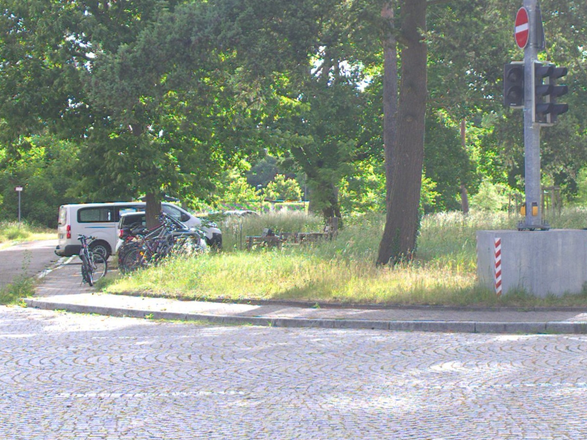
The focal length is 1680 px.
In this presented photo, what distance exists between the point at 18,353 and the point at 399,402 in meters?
5.91

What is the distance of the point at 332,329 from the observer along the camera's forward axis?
71.0ft

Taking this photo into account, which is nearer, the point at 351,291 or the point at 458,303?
the point at 458,303

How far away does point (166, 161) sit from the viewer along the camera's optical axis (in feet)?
140

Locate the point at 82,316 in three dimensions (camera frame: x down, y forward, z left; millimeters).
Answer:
(1431, 25041, 3150)

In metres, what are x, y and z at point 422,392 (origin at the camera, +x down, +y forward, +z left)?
(1.41, 13.77, -1.05)

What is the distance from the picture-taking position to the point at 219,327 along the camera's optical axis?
22.4 m

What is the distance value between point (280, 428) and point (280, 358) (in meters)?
5.10

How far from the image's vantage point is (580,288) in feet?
77.2

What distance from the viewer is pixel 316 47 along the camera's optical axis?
2736cm

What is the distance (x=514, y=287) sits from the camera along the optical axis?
76.9 ft

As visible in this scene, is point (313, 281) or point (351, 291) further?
point (313, 281)

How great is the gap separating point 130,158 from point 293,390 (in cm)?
2945

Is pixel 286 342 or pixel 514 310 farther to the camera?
pixel 514 310

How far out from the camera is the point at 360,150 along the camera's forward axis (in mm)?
63112

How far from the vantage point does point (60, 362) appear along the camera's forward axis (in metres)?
16.5

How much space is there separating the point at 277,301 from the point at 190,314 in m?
1.71

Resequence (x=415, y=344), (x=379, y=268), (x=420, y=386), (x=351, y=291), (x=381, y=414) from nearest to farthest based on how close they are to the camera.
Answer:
1. (x=381, y=414)
2. (x=420, y=386)
3. (x=415, y=344)
4. (x=351, y=291)
5. (x=379, y=268)

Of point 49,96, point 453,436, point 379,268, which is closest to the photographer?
point 453,436

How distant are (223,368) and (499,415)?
415 centimetres

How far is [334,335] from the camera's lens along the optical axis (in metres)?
20.2

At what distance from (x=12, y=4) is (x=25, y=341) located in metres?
25.7

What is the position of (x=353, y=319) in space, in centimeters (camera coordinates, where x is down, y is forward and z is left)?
(133, 2263, -81)
